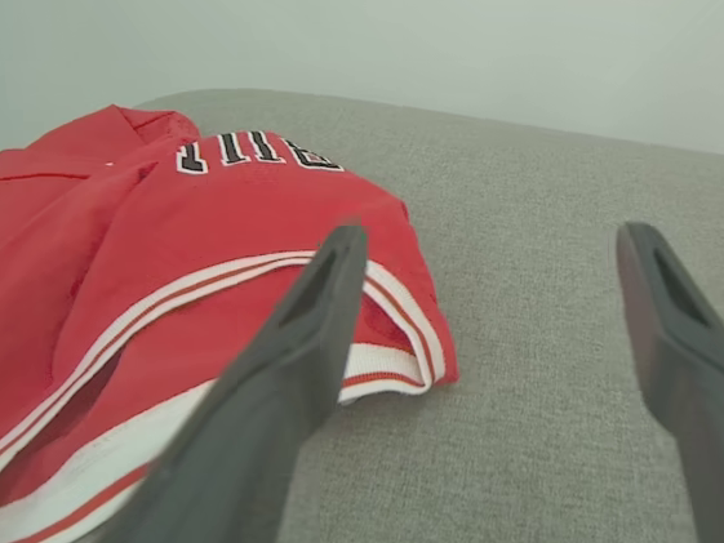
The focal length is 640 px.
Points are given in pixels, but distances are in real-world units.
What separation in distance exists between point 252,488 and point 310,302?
0.026 metres

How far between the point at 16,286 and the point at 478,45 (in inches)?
17.76

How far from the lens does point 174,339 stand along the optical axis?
227 mm

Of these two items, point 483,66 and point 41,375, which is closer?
point 41,375

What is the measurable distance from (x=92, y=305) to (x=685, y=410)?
0.709 ft

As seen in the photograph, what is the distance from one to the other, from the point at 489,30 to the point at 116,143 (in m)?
0.349

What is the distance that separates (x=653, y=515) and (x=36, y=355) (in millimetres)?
210

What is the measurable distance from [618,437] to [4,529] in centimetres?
18.9

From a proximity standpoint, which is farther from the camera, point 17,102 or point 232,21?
point 17,102

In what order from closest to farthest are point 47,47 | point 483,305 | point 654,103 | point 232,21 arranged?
point 483,305 < point 654,103 < point 232,21 < point 47,47

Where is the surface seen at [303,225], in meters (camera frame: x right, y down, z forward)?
(-0.022, -0.019, 0.255)

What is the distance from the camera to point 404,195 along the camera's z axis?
1.105 feet

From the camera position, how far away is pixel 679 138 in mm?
560

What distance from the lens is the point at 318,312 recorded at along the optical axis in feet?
0.284

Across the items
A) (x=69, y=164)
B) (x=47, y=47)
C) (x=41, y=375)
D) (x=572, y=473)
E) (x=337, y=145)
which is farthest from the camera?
(x=47, y=47)

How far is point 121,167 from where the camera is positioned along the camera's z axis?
27.2 cm

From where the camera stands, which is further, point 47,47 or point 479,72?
point 47,47

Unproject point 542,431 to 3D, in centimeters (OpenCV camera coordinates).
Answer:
(6.2, 5.5, 21.9)

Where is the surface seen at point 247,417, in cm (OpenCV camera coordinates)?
(-1.2, 1.5, 7.4)

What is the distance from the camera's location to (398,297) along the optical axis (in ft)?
0.744

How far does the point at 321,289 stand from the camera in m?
0.092

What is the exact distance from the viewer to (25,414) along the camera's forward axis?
0.753 feet

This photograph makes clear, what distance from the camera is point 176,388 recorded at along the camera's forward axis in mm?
209
